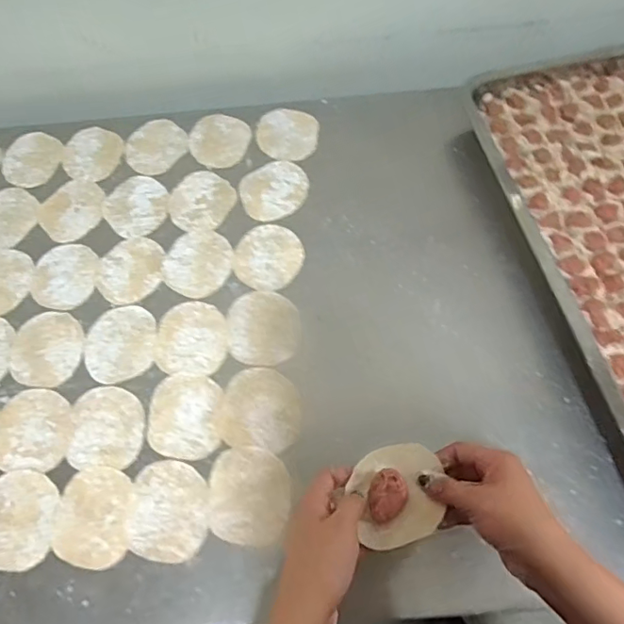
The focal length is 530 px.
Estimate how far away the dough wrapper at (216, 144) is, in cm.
68.3
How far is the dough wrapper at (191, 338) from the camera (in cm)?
56.4
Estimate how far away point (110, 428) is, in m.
0.524
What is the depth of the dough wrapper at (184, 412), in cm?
52.7
